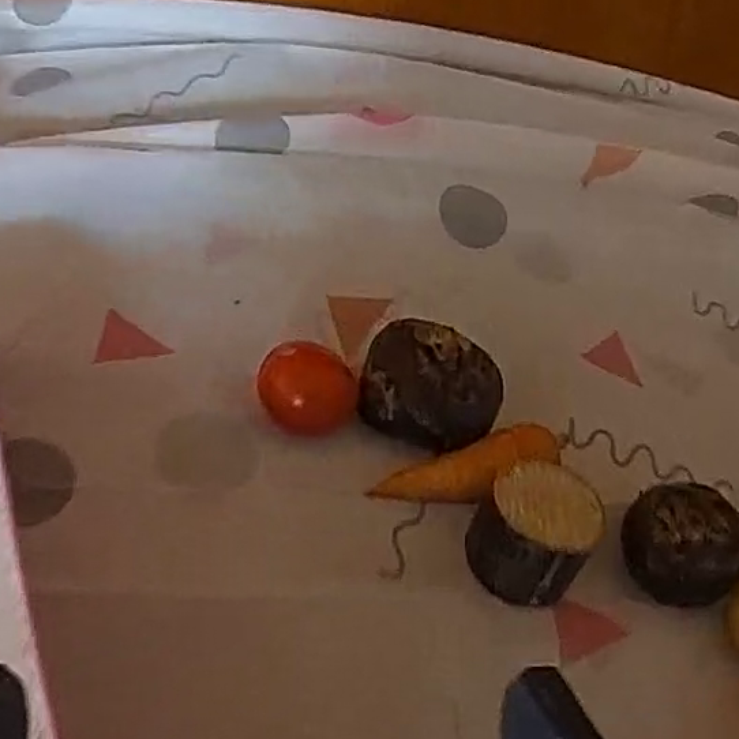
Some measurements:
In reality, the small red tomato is 3.1 cm wide.
